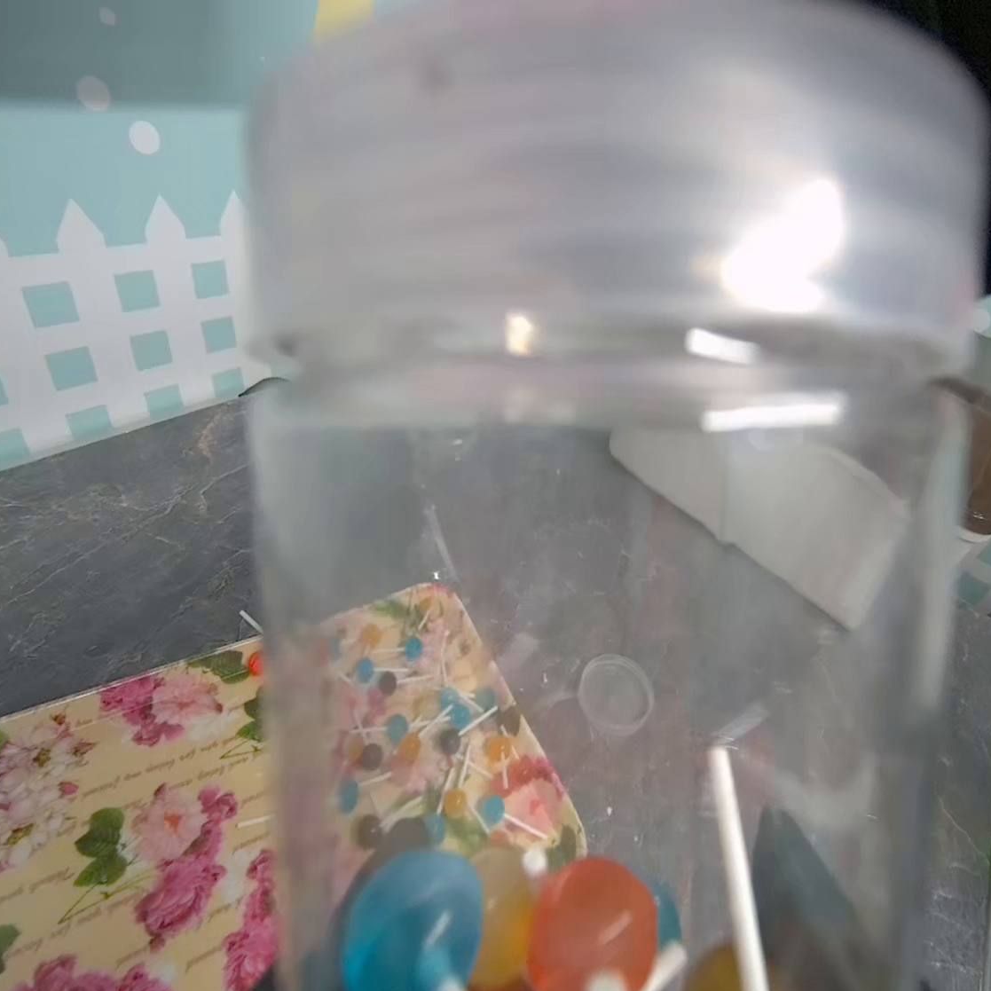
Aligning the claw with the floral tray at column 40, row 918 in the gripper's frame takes 9.6 in to the left and 7.2 in down.
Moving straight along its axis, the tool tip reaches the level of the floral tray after 3.9 in.
